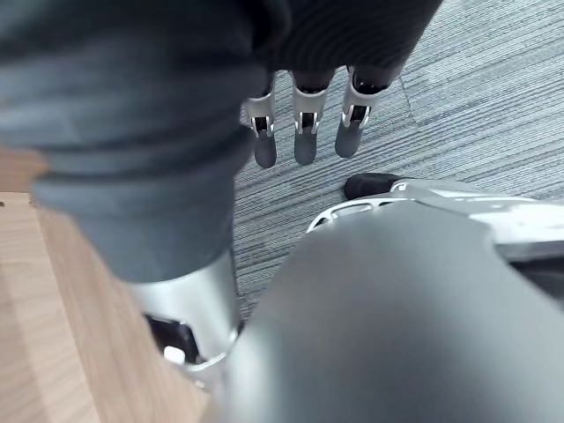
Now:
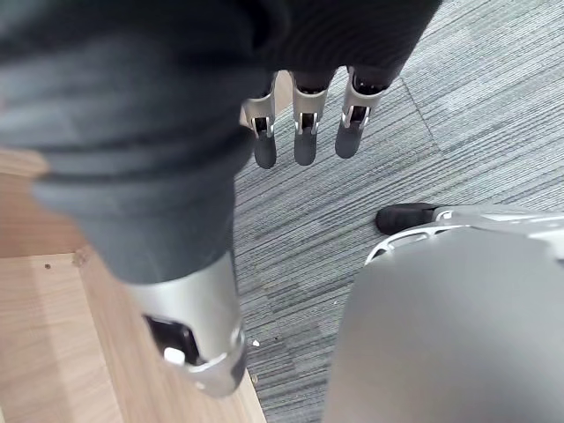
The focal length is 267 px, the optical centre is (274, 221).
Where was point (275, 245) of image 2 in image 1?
[244, 204]
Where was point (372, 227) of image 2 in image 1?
[340, 194]
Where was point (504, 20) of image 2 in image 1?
out of view
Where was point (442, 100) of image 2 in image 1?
[425, 70]
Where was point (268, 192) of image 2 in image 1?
hidden
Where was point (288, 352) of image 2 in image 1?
[248, 307]
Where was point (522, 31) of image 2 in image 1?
[512, 6]
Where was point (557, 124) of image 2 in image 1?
[528, 108]
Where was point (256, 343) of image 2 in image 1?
hidden
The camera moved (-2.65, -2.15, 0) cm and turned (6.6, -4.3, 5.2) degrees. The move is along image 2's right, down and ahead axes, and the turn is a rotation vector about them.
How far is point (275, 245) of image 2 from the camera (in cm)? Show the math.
Same point in image 1: (244, 204)
Lens distortion: small
With the camera's turn undone = (244, 204) rotated by (-6.6, 4.3, -5.2) degrees = (264, 237)
Shift in x = 264 - 275 = -11 px
Pixels from centre = 264 - 274 = -10 px
Depth = (focal length × move right - pixels from centre × move ahead) / shift = (267 × (-2.65) - (-10) × 0) / (-11) = (-707.55 - 0) / (-11) = -707.55 / (-11) = 64.3 cm
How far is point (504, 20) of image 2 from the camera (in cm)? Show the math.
Same point in image 1: out of view, so can't triangulate
Depth by eye ≈ 50.1 cm
